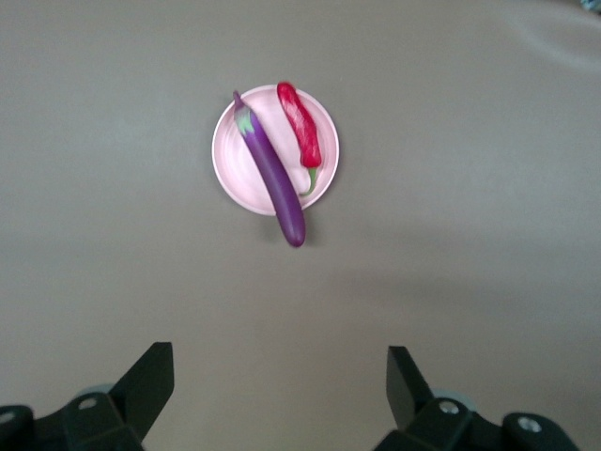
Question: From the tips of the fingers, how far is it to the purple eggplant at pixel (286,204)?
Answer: 390 mm

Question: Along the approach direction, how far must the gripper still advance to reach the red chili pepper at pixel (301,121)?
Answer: 391 mm

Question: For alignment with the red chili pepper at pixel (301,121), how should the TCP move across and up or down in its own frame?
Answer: right by 7 mm; up by 188 mm

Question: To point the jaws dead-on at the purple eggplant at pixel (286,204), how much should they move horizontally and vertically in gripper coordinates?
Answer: left by 15 mm; up by 66 mm

